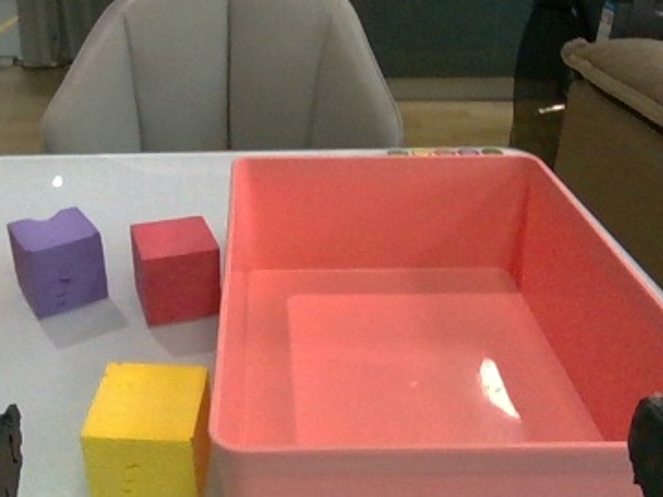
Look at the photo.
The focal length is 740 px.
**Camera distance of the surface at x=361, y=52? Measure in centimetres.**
102.3

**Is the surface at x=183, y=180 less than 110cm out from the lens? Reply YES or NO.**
YES.

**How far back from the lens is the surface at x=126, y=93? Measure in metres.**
1.013

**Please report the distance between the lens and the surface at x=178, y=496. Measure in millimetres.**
388

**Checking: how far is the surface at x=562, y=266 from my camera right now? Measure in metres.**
0.555

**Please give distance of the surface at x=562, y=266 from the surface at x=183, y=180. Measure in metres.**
0.419

